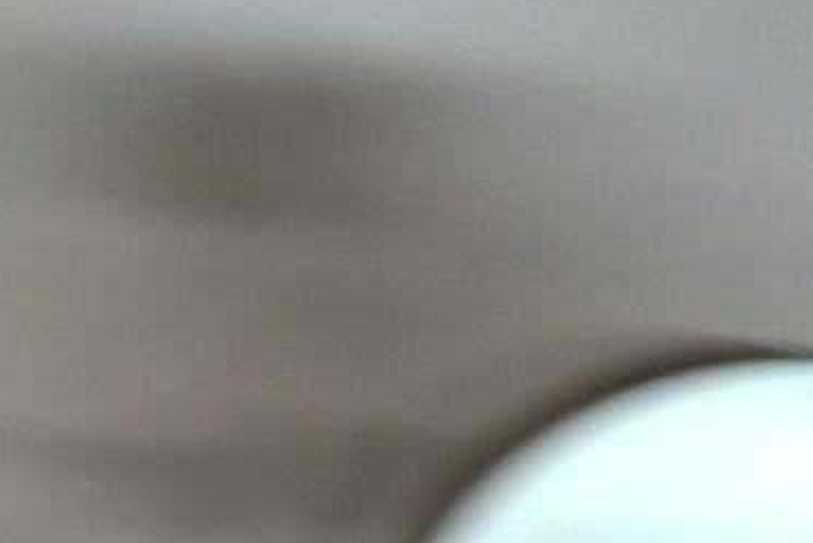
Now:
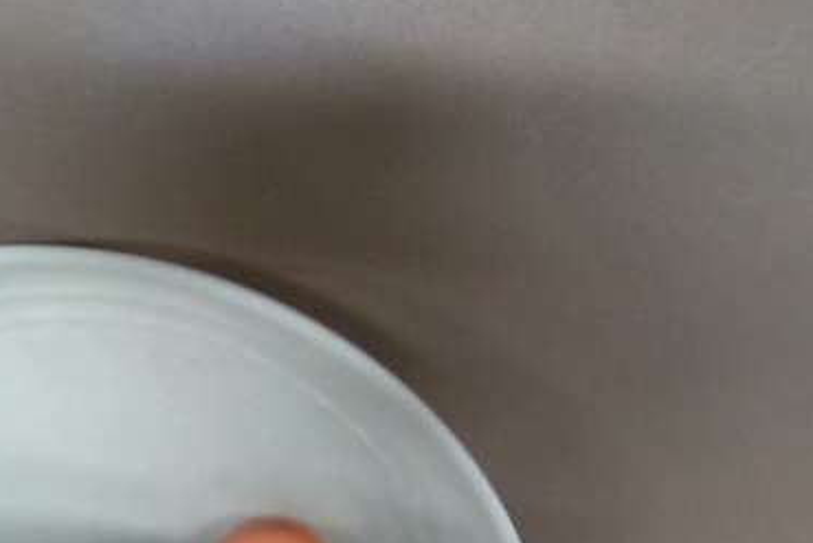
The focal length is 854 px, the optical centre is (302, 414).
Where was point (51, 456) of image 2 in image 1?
[709, 501]
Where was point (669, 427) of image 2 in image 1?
out of view
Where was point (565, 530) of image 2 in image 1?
out of view
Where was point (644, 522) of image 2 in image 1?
out of view
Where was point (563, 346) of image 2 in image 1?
out of view
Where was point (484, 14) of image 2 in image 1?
out of view
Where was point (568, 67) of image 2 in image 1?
out of view
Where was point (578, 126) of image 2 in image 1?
out of view
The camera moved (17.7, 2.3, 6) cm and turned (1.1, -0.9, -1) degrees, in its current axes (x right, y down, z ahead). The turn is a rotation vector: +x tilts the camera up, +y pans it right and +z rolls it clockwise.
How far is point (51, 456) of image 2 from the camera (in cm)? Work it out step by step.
Match in image 1: (709, 501)
Lens distortion: small
Corrected for the turn = (709, 501) rotated by (-1.1, 0.9, 1) degrees = (725, 526)
Shift in x = 725 - 51 = 674 px
Pixels from centre = 725 - 302 = 423 px
Depth = (focal length * move right - pixels from centre * move ahead) / shift = (854 * 17.7 - 423 * 6) / 674 = (15115.8 - 2538) / 674 = 12577.8 / 674 = 18.7 cm
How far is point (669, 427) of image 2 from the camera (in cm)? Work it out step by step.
Match in image 1: out of view, so can't triangulate
Depth ~ 18.0 cm
